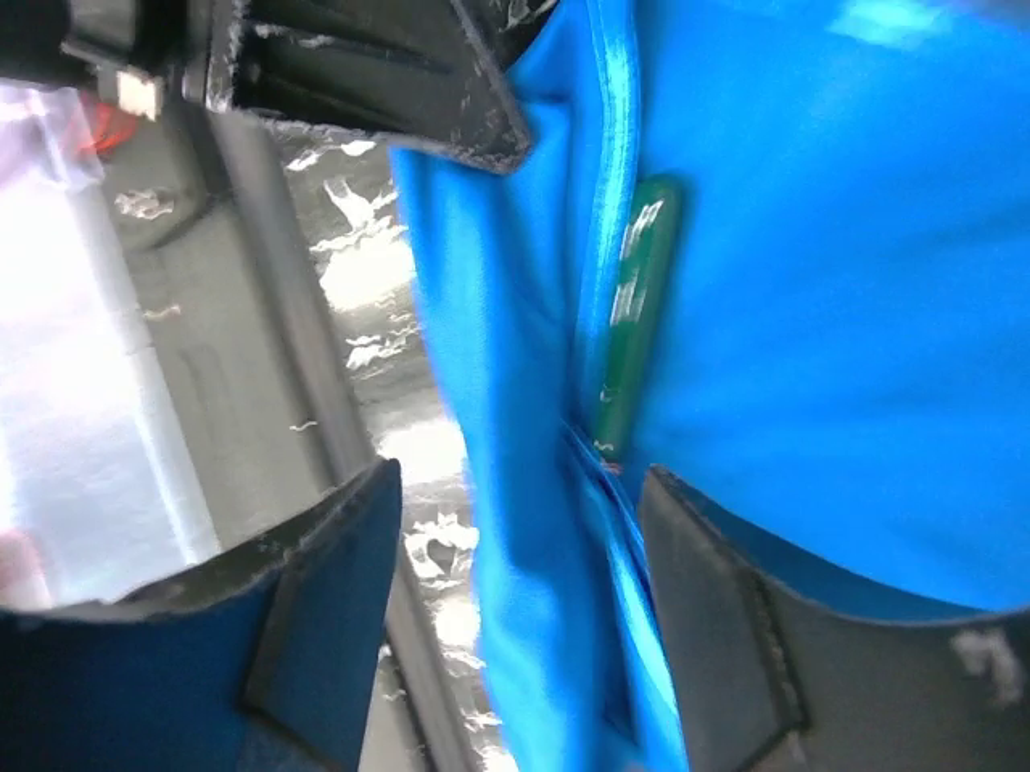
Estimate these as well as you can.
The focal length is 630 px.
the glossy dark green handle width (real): 1.3 centimeters
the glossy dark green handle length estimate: 8.5 centimeters
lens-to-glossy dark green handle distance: 17.6 centimeters
